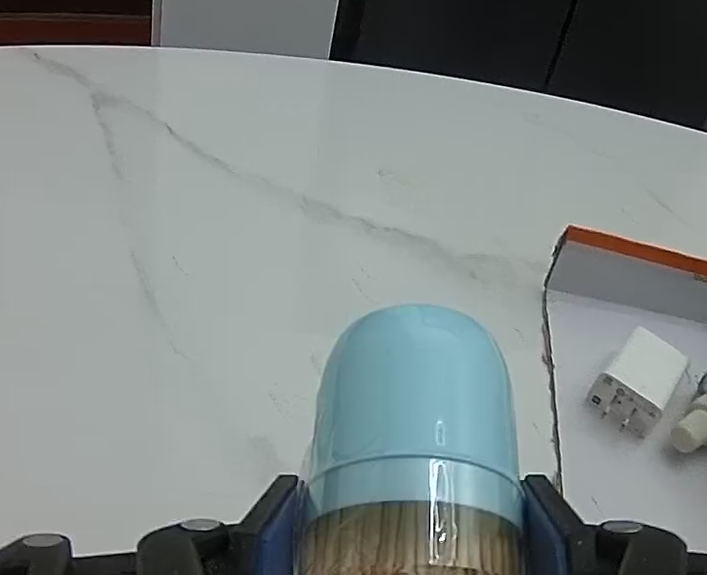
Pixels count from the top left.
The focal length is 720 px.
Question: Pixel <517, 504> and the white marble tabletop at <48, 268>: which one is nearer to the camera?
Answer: Pixel <517, 504>.

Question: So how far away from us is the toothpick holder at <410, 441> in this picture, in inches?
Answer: 5.1 inches.

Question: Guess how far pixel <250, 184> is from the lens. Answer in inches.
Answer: 18.9 inches.

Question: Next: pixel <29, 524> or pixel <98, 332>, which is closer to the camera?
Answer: Pixel <29, 524>.

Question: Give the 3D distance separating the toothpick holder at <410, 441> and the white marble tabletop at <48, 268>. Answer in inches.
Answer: 12.9 inches.

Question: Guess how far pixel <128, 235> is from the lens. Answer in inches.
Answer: 16.8 inches.

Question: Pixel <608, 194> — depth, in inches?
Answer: 21.6 inches.

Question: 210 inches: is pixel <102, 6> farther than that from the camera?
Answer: Nope.

